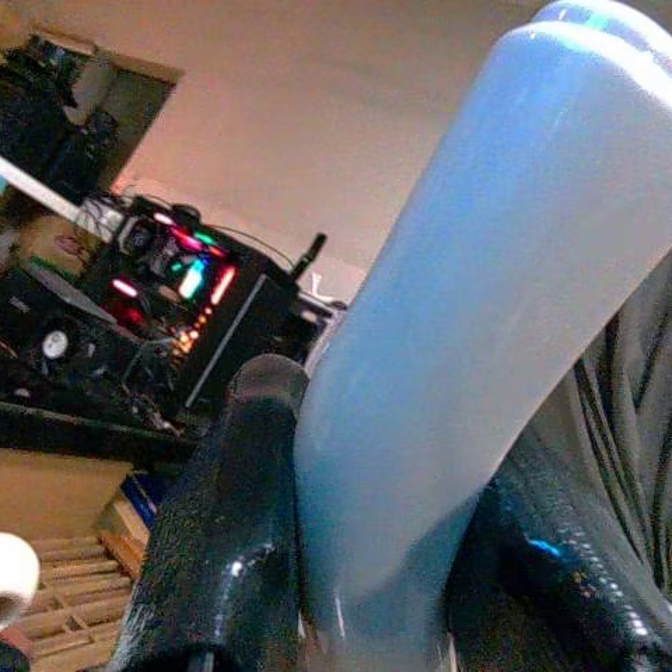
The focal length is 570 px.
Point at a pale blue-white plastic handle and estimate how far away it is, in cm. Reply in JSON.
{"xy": [402, 427], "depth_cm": 6.2}
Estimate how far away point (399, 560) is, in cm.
6.9
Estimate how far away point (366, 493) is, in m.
0.067
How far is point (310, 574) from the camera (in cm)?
6.9
